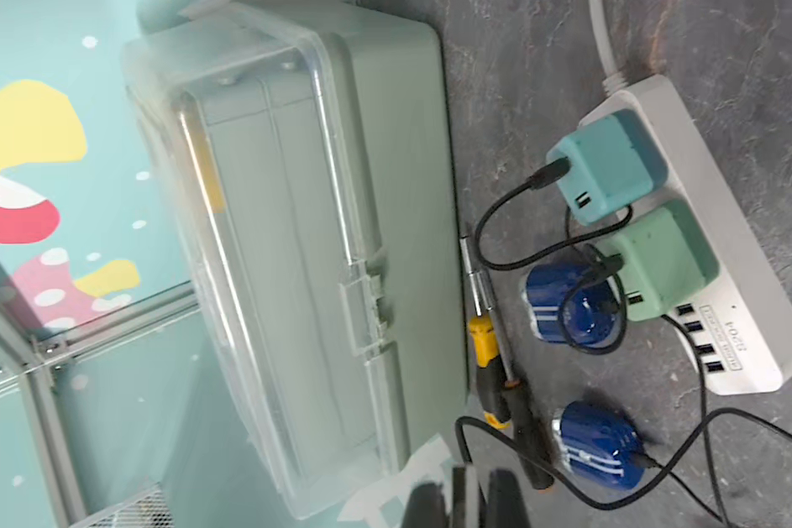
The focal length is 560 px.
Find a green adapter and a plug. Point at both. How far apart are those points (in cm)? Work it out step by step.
Green adapter: at (669, 263), depth ≈ 26.3 cm
Plug: at (614, 158), depth ≈ 27.1 cm
Offset across the image ≈ 5.2 cm
Depth offset = 27.1 - 26.3 = 0.8 cm
Total distance = sqrt(offset across the image^2 + depth offset^2) = sqrt(5.2^2 + 0.8^2) = 5.3 cm
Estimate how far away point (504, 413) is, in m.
0.537
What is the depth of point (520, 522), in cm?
8.3
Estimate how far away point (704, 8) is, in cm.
27.6
